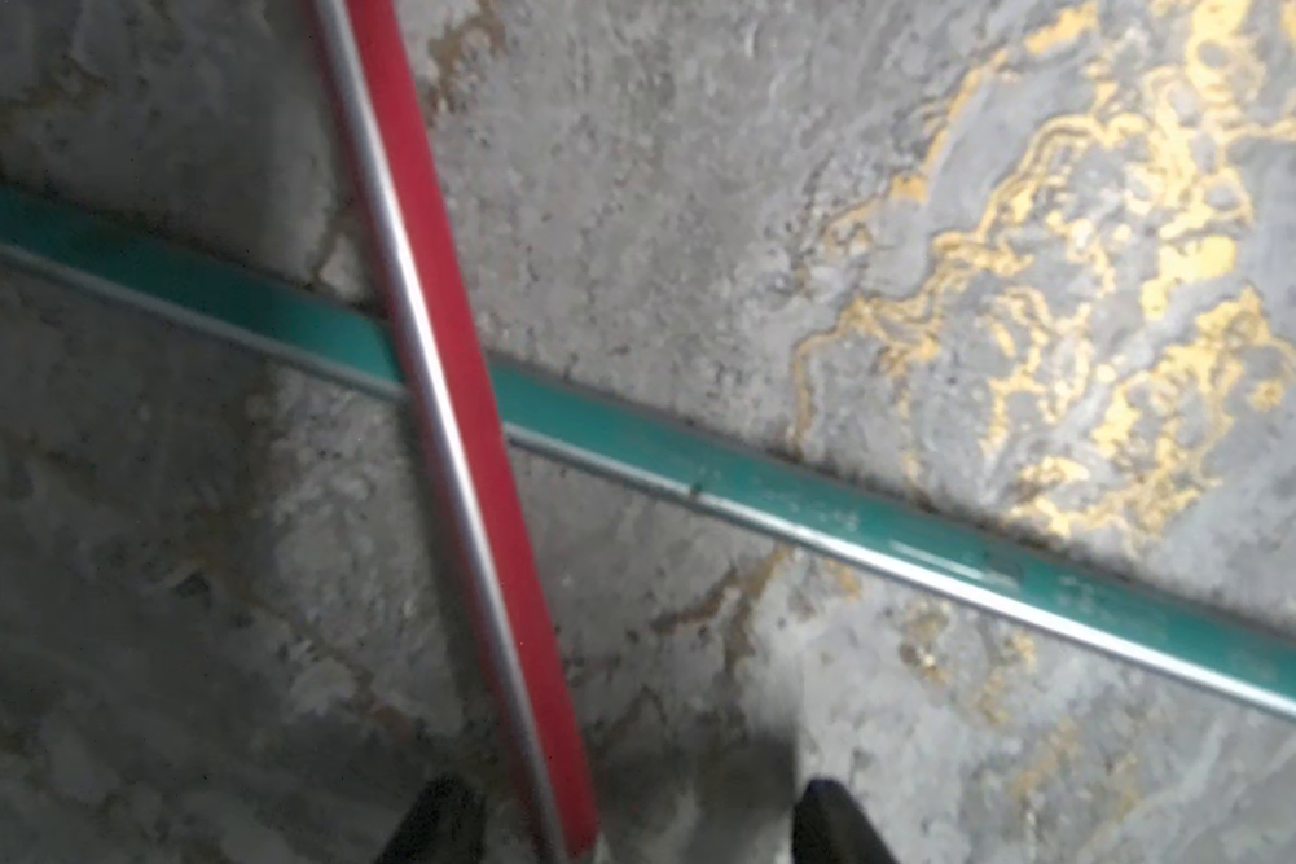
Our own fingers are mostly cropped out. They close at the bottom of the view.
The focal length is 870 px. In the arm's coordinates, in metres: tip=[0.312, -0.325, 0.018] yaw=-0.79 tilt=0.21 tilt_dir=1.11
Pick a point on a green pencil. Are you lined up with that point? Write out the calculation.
Green pencil: pixel (254, 310)
Going straight down, the gripper lands at: (651, 784)
Error right in the picture ≈ -0.039 m
Error up in the picture ≈ 0.054 m
Picture right, in the arm's axes = (cos(yaw), sin(yaw)) = (cos(-0.79), sin(-0.79)) = (0.704, -0.710)
Picture up, in the arm's axes = (-sin(yaw), cos(yaw)) = (0.710, 0.704)
Move = error right × picture right + error up × picture up = -0.039 × (0.704, -0.710) + 0.054 × (0.710, 0.704) = (0.011, 0.066) m
Goal = tip + move = (0.312, -0.325) + (0.011, 0.066) = (0.323, -0.259) m
Distance to move = √(0.011² + 0.066²) = 0.067 m
Lined up (within 0.02 m)? 0.067 ≥ 0.02, so no
